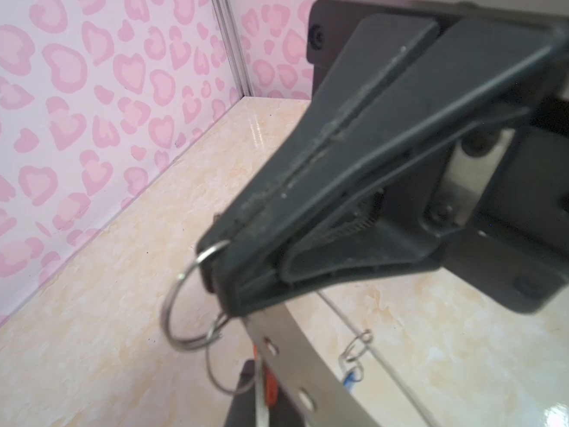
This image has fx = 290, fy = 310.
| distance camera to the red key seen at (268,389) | 7.6 centimeters |
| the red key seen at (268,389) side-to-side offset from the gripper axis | 0.2 centimeters to the right |
